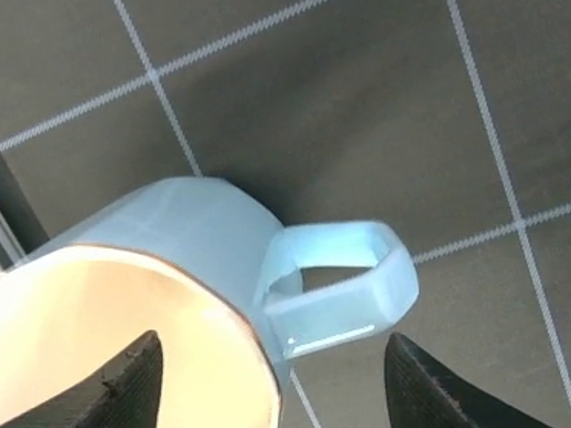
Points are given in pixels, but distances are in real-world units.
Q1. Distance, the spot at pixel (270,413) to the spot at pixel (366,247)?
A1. Around 6.0 cm

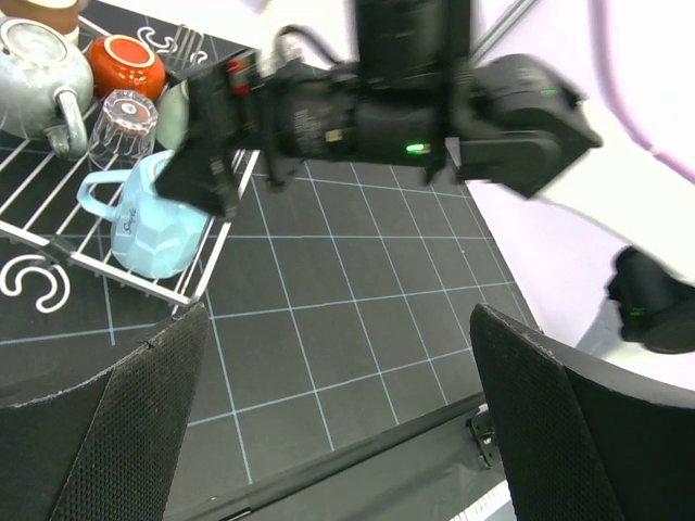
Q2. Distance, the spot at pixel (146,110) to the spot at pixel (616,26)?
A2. Around 85.1 cm

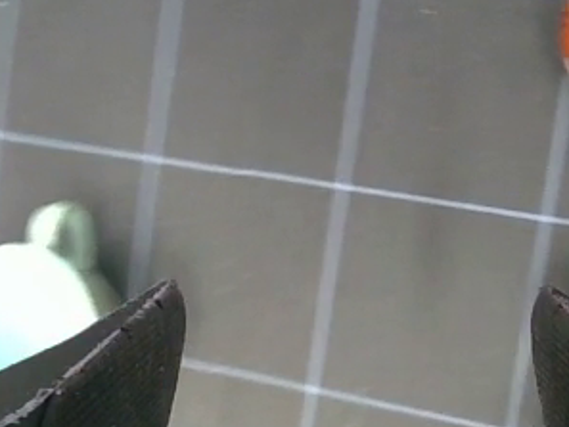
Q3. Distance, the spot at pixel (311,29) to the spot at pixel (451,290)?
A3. Around 15.2 cm

